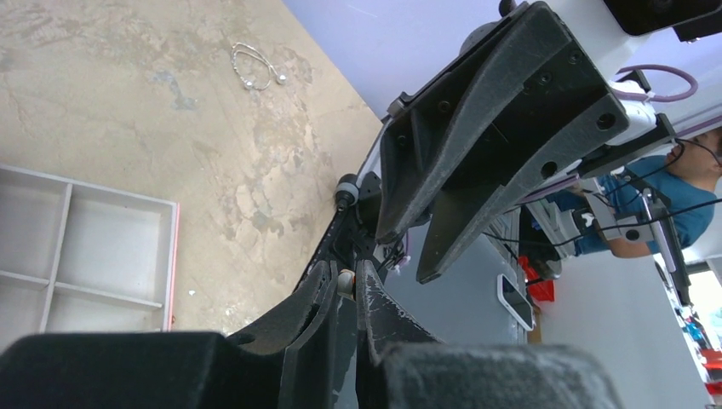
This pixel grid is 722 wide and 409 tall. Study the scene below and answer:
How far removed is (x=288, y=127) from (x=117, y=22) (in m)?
0.236

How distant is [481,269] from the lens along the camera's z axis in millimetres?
838

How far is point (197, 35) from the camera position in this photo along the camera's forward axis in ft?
1.616

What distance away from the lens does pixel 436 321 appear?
0.634m

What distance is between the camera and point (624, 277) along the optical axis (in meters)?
2.513

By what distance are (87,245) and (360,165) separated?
43.1 cm

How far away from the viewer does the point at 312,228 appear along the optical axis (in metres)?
0.516

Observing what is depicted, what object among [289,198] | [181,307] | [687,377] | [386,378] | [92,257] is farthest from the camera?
[687,377]

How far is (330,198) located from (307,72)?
0.244 meters

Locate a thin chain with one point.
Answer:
(255, 68)

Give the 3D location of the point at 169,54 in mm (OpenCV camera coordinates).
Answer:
(-244, -190, 448)

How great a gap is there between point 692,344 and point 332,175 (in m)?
2.715

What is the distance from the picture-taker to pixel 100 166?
1.131ft

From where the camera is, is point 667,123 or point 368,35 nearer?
point 667,123

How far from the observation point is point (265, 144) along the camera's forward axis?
20.09 inches

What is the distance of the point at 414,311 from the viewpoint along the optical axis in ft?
1.967

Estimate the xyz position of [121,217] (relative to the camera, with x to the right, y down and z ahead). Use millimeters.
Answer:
(-227, 9, 335)

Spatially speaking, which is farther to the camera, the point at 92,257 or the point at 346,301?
the point at 92,257
